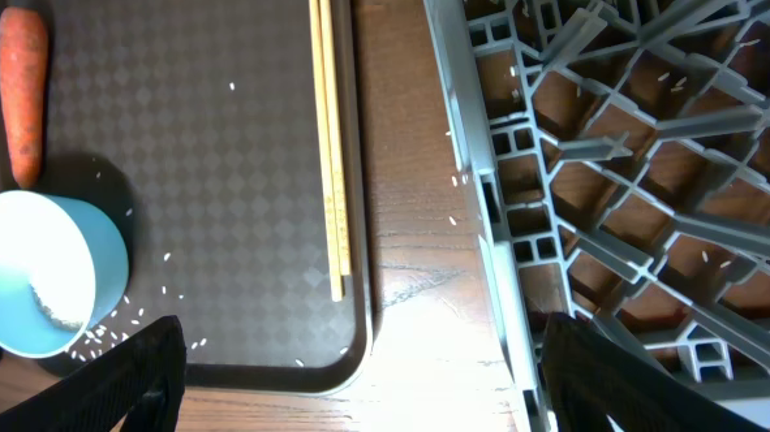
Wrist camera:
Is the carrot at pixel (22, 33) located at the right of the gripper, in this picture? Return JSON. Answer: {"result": false}
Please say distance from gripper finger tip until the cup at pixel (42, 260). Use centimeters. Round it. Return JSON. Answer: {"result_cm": 36}
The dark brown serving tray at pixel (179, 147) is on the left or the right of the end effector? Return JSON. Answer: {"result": "left"}
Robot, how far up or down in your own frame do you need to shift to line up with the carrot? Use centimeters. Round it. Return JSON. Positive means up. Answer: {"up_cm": 5}
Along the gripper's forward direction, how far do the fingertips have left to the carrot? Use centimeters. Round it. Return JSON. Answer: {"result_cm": 26}
